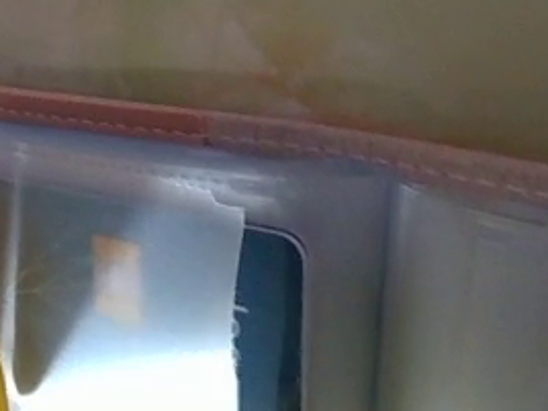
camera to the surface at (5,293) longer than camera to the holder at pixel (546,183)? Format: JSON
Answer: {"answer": true}
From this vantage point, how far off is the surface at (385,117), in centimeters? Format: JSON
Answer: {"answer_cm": 9.0}
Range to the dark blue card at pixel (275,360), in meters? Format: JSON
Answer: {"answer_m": 0.099}
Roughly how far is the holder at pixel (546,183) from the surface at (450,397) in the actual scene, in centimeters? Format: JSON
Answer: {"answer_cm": 2.6}
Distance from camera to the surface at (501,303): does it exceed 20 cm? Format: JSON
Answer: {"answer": false}
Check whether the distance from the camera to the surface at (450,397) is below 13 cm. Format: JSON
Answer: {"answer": true}
